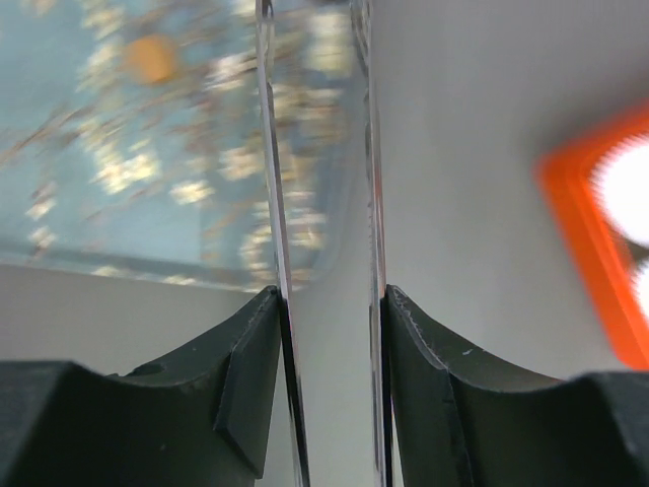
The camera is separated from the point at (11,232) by 0.30 m.
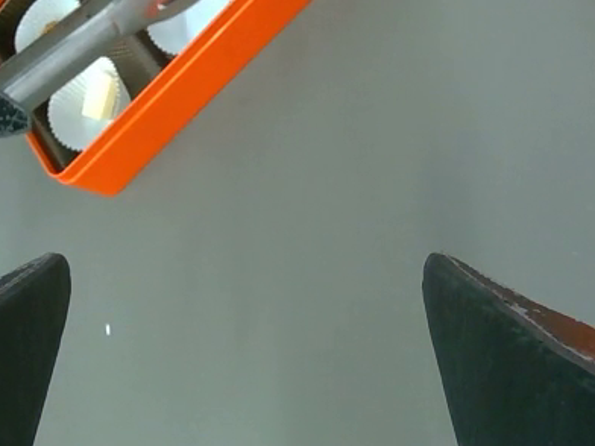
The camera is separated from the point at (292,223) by 0.41 m.
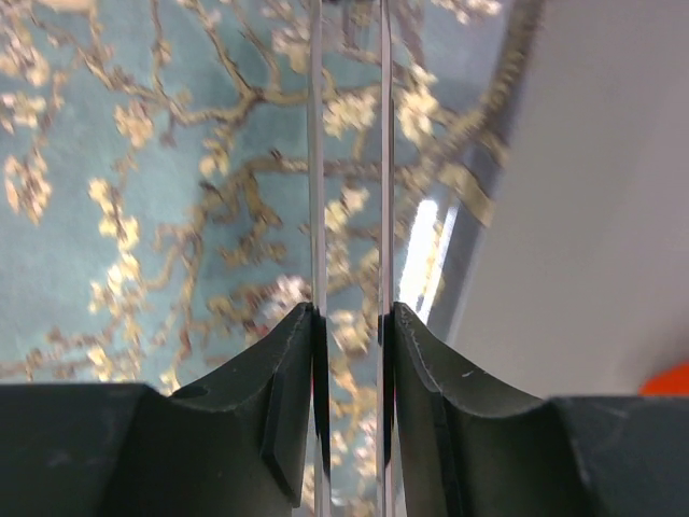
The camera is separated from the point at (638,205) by 0.24 m.
